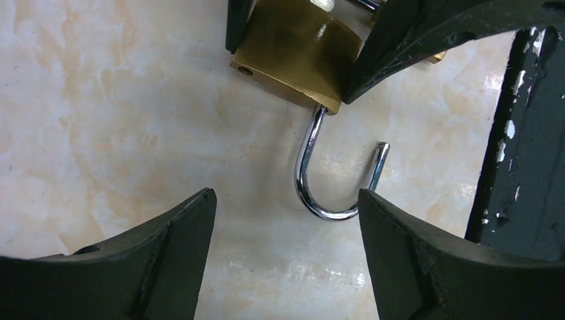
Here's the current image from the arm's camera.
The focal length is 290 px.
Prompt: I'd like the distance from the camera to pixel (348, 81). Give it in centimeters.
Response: about 16.2 centimeters

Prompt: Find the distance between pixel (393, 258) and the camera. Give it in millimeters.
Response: about 100 millimeters

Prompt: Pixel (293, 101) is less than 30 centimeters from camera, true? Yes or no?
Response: yes

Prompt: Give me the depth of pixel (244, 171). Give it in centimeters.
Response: about 18.2 centimeters

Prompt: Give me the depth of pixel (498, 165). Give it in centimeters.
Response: about 19.3 centimeters

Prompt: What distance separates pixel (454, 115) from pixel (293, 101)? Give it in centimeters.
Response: about 10.8 centimeters

